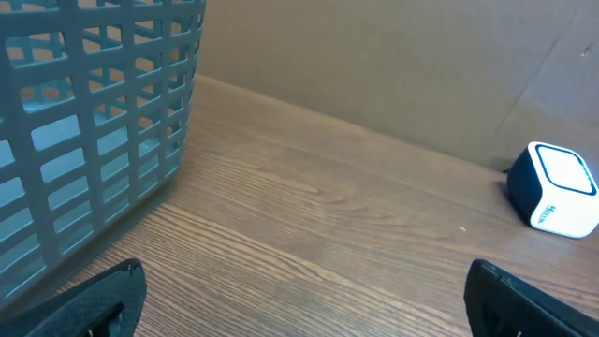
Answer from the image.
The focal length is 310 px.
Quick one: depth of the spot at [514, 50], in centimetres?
About 47.8 cm.

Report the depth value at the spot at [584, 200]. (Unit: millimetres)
About 408 mm.

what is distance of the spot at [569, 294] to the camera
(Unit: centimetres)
About 34.5 cm.

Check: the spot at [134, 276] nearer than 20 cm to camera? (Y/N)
Y.

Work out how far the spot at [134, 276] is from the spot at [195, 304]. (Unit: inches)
About 7.1 in.

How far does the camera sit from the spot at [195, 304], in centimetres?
About 24.9 cm.

